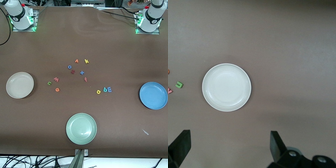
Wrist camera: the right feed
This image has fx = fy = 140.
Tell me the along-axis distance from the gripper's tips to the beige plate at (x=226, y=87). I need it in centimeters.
40.8 cm
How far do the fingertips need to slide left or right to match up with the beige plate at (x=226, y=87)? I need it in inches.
left: 1.7 in
